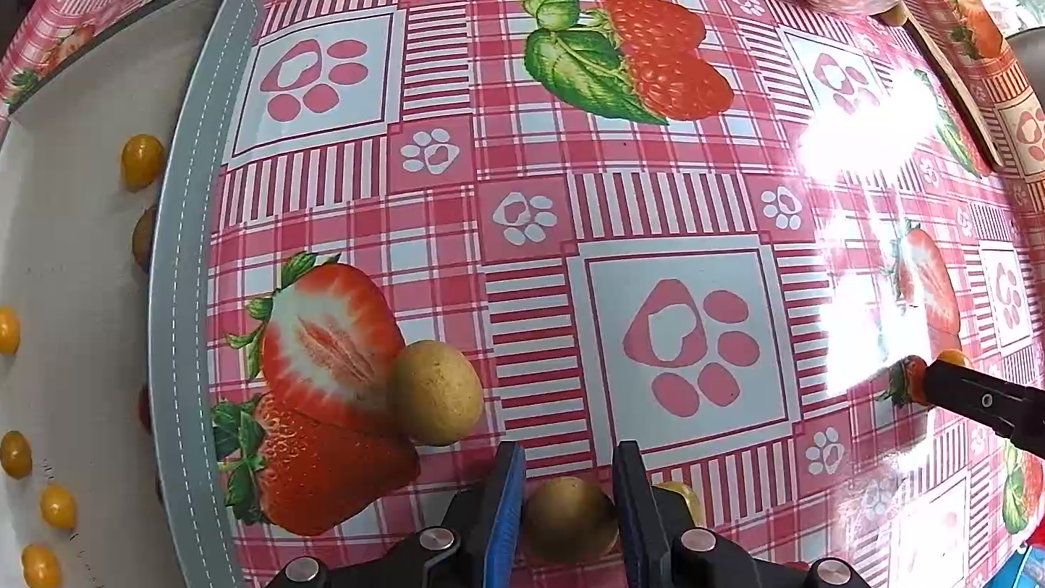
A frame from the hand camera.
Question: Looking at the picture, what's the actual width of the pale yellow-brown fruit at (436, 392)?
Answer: 0.023 meters

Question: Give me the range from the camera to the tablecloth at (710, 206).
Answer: 0.148 meters

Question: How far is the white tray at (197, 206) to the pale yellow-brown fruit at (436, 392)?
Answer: 0.108 meters

